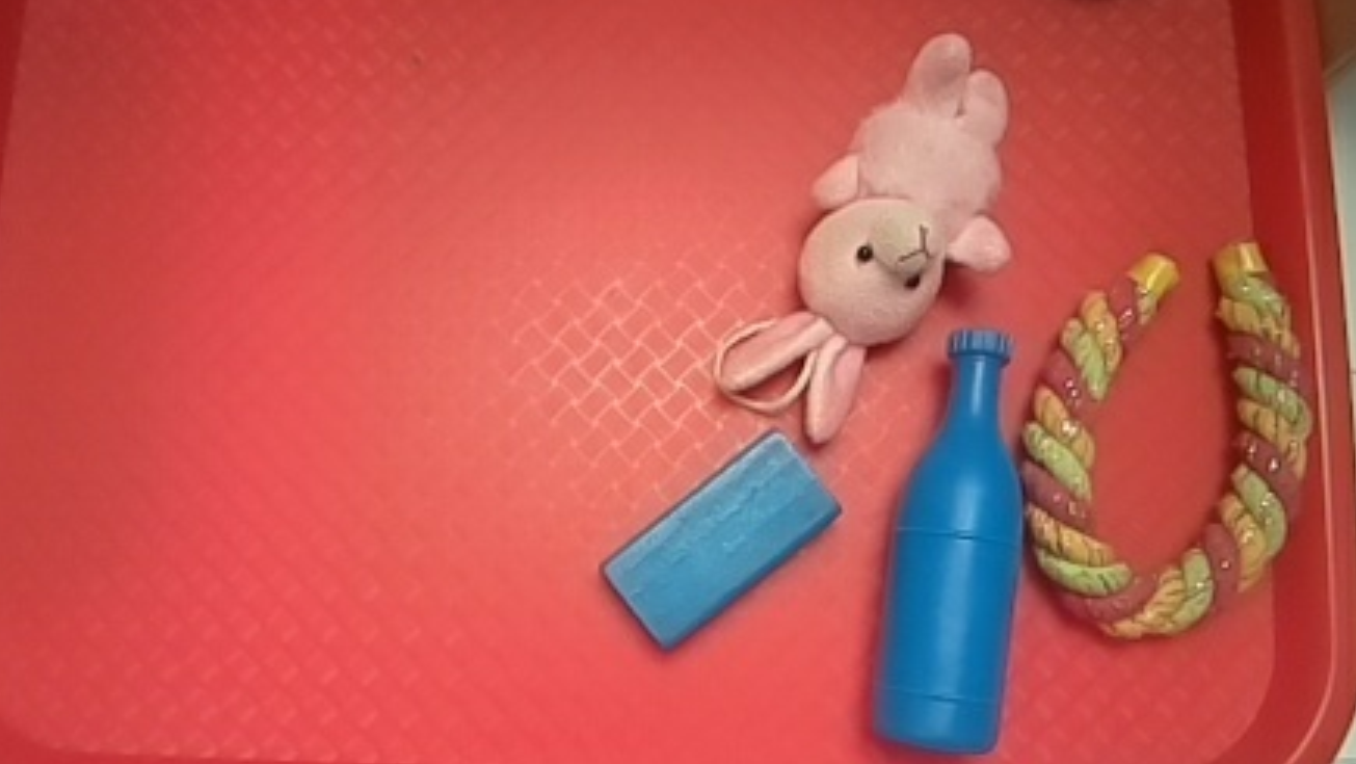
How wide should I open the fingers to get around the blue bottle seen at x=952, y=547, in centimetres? Measured across, the blue bottle seen at x=952, y=547 comes to 3.2 centimetres.
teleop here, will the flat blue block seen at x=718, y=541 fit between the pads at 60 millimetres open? yes
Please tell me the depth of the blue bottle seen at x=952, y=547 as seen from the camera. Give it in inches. Looking through the camera, the blue bottle seen at x=952, y=547 is about 10.3 inches away.
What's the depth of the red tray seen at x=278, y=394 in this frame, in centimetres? The depth of the red tray seen at x=278, y=394 is 30.3 centimetres.
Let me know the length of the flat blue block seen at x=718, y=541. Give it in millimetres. The object referred to as the flat blue block seen at x=718, y=541 is roughly 63 millimetres long.
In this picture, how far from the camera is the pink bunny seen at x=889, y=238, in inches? Looking through the camera, the pink bunny seen at x=889, y=238 is about 10.7 inches away.
